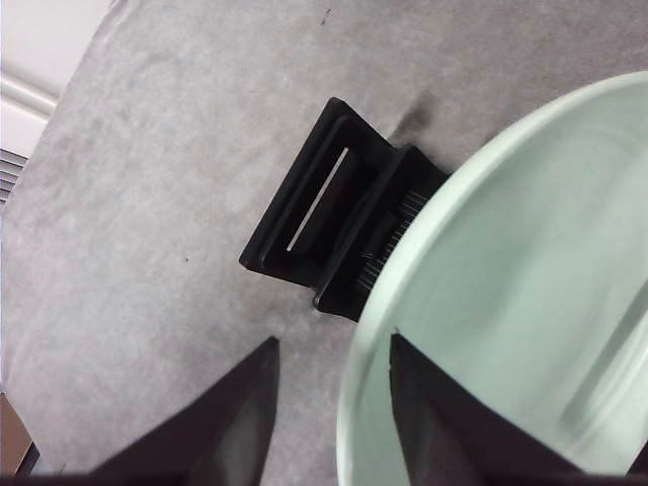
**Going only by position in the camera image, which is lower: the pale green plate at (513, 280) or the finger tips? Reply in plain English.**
The finger tips are lower in the camera image.

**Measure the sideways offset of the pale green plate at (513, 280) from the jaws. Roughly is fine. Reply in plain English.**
That's 62 mm right.

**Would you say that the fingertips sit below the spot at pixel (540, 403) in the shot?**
No.

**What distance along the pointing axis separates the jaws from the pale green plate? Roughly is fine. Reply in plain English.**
About 39 mm.

